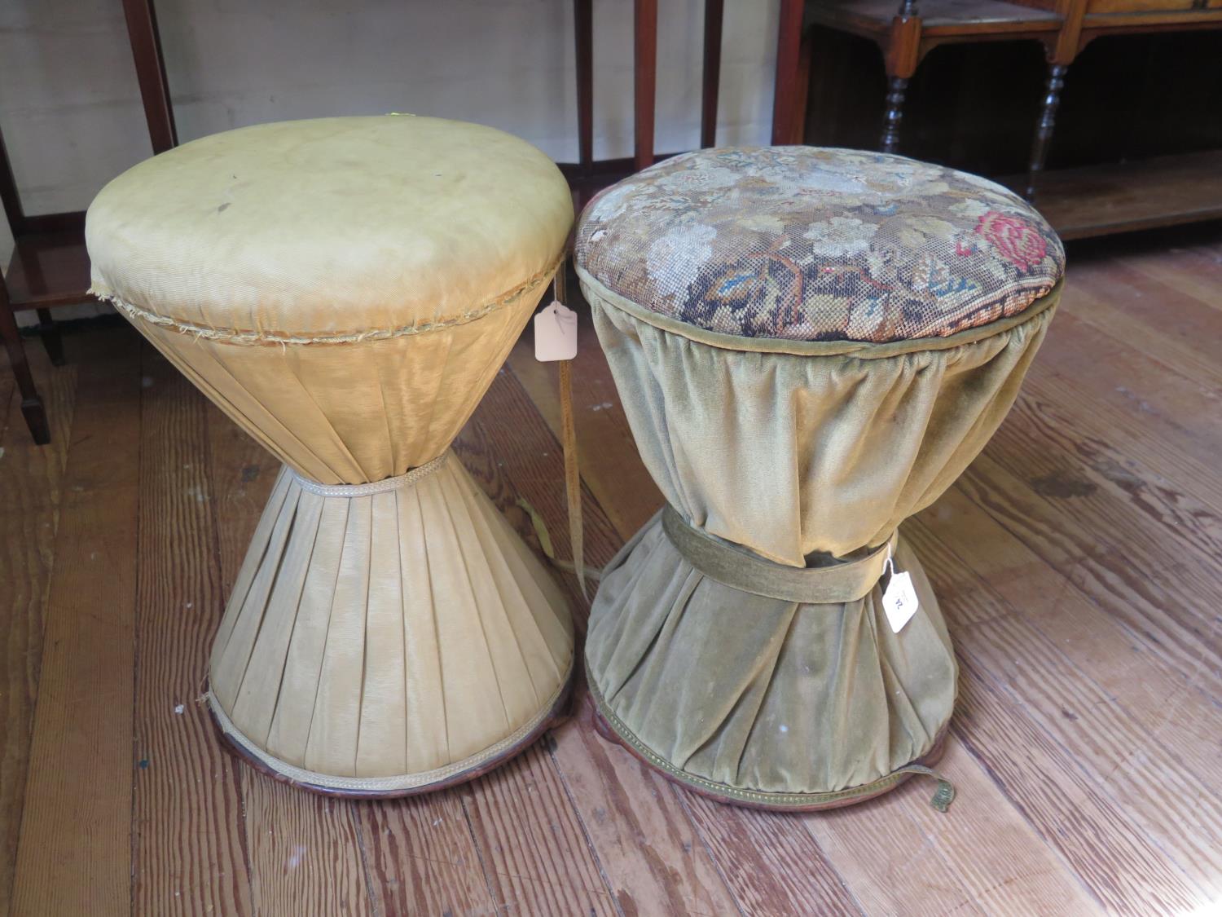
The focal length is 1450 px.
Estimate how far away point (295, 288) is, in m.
0.94
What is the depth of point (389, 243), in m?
0.95
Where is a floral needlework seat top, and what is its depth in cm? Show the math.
Position in the image: (818, 246)
Endpoints: (579, 231), (1063, 257)
Apparent size = √((1063 − 579)² + (257 − 231)²) = 485 px
True size ≈ 32.9 cm
Distance from the camera = focal length × true size ÷ apparent size = 1450 × 32.9 ÷ 485 = 98.4 cm
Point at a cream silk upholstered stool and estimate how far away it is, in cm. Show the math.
Position in the image: (359, 429)
Endpoints: (310, 121), (413, 791)
Apparent size = √((413 − 310)² + (791 − 121)²) = 678 px
True size ≈ 50.2 cm
Distance from the camera = focal length × true size ÷ apparent size = 1450 × 50.2 ÷ 678 = 107.4 cm
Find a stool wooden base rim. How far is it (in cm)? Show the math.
Position in the image: (405, 780)
Endpoints: (232, 755), (566, 718)
Apparent size = √((566 − 232)² + (755 − 718)²) = 336 px
True size ≈ 26.9 cm
Distance from the camera = focal length × true size ÷ apparent size = 1450 × 26.9 ÷ 336 = 116.1 cm
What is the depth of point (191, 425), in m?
1.68
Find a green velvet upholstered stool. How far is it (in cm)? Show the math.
Position in the image: (796, 455)
Endpoints: (752, 802), (840, 152)
Apparent size = √((840 − 752)² + (802 − 152)²) = 656 px
True size ≈ 46.9 cm
Distance from the camera = focal length × true size ÷ apparent size = 1450 × 46.9 ÷ 656 = 103.7 cm
